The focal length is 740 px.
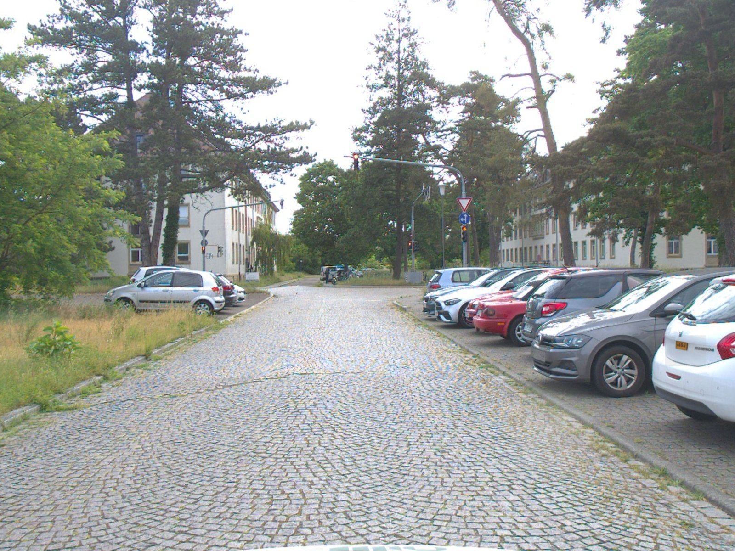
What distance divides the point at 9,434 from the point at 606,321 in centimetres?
684

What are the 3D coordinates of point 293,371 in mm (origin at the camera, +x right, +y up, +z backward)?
(-1081, -1341, -10856)

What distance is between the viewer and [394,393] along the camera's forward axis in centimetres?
901

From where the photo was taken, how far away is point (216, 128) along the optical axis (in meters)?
42.2

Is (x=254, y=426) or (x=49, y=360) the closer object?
(x=254, y=426)

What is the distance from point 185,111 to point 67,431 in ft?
139

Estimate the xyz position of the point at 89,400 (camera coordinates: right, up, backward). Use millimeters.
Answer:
(-3486, -1496, -9215)

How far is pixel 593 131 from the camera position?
25.0 meters

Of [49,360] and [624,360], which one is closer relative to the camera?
[624,360]

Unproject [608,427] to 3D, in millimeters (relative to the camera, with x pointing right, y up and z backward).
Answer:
(2375, -1426, -7372)

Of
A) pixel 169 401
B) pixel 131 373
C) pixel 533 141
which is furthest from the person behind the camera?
pixel 533 141

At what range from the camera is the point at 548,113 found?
141 feet

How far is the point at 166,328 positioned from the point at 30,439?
35.4 feet

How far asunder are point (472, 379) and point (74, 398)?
527cm

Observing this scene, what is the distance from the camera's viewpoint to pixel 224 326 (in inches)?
820

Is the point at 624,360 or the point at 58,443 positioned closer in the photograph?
the point at 58,443

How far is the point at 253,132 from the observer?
4502cm

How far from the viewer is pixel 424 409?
8040mm

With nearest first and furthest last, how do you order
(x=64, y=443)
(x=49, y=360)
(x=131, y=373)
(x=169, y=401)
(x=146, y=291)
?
(x=64, y=443) → (x=169, y=401) → (x=49, y=360) → (x=131, y=373) → (x=146, y=291)

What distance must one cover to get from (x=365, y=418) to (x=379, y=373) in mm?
3326

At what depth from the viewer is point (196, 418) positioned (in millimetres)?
7584

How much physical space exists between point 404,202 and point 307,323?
157 ft

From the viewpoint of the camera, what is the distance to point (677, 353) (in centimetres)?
725
